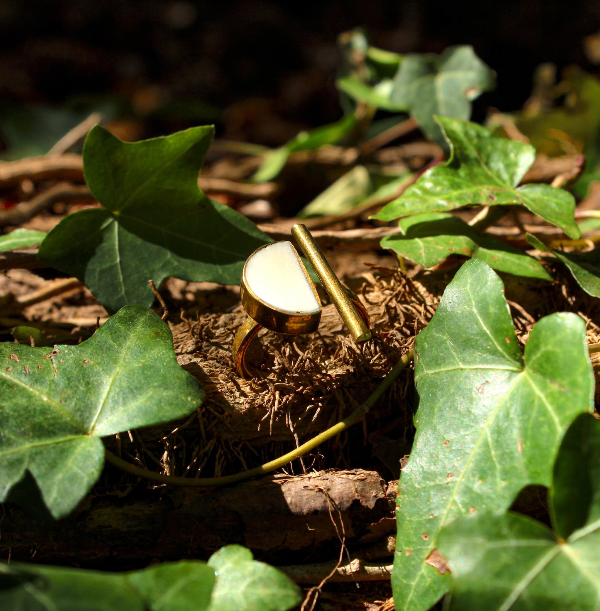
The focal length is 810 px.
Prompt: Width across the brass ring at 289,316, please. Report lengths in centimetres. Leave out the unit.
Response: 1.8

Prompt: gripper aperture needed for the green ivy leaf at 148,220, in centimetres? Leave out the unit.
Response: 3.6

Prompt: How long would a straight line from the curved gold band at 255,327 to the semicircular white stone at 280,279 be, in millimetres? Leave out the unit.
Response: 10

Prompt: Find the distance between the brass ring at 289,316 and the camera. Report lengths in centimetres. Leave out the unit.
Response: 12.2

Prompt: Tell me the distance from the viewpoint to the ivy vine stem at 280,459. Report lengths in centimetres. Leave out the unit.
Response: 12.9

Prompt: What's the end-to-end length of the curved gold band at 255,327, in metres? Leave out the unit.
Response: 0.023

